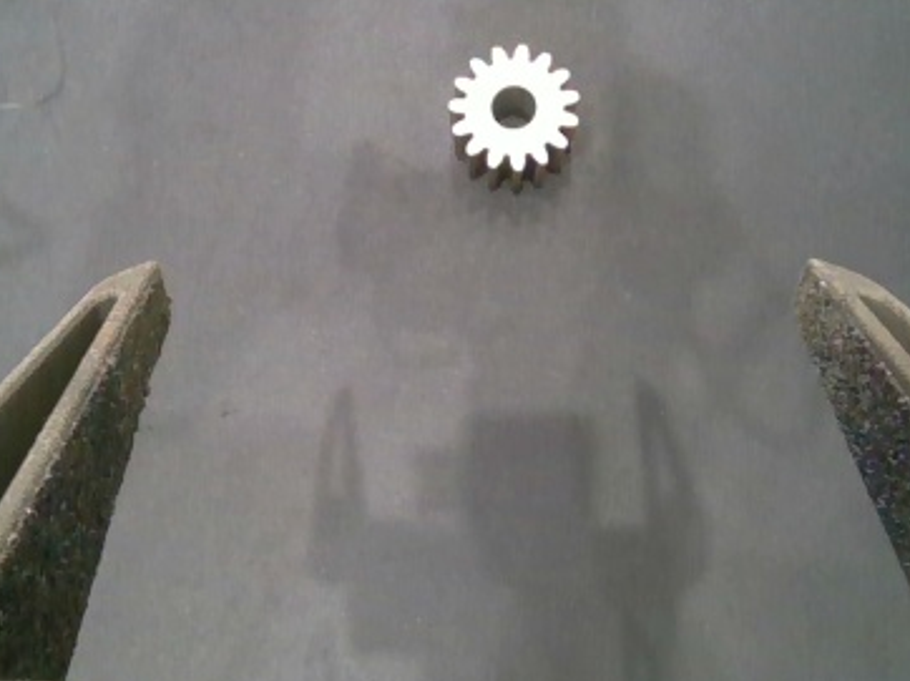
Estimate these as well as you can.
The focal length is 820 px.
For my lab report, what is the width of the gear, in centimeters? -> About 4.1 centimeters
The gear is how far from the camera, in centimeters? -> About 28.2 centimeters
